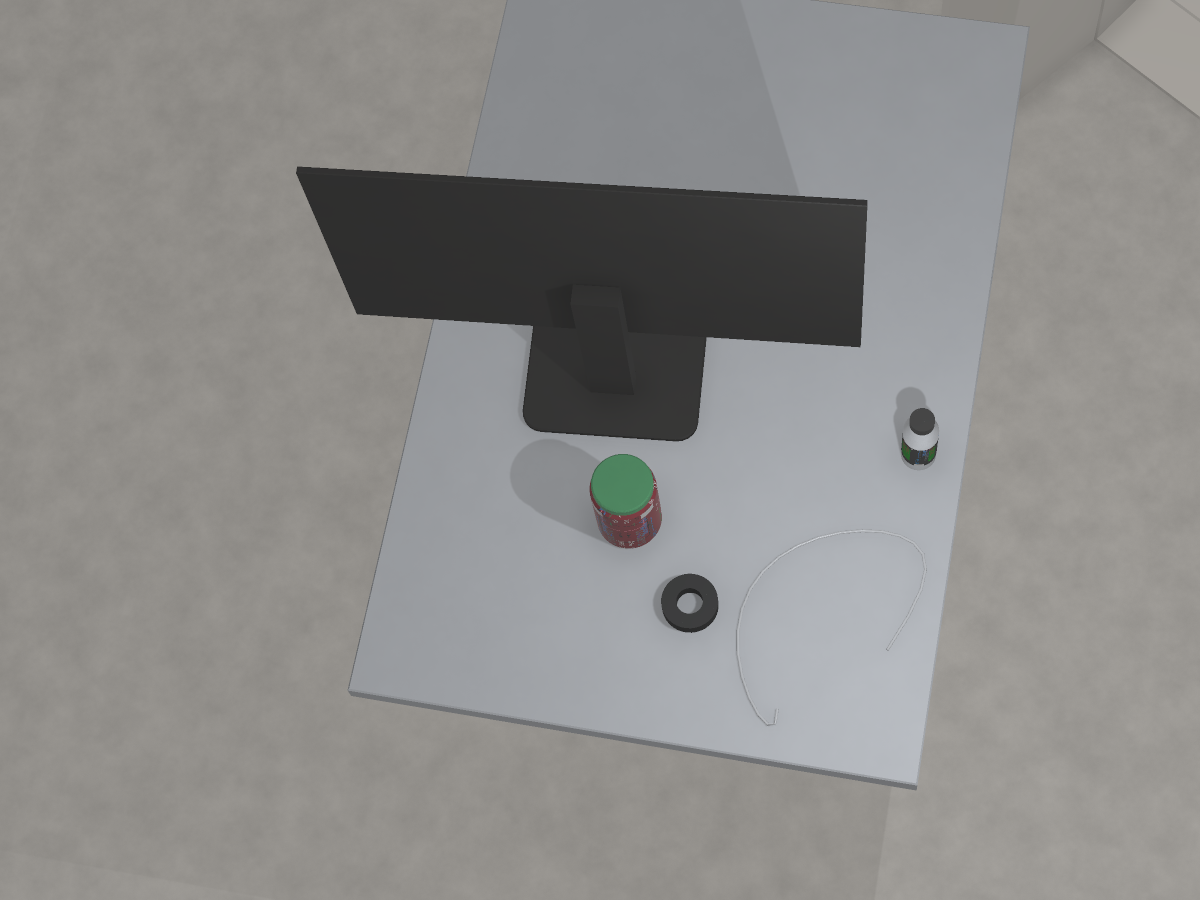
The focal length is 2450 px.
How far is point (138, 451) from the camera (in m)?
3.991
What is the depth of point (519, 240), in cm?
272.4
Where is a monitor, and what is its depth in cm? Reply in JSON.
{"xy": [598, 279], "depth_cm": 280.1}
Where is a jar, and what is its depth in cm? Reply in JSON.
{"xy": [625, 501], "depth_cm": 287.6}
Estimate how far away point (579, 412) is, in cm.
305.3
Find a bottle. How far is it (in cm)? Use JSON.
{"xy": [920, 440], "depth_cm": 291.7}
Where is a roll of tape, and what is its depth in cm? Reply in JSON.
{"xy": [683, 588], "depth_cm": 295.2}
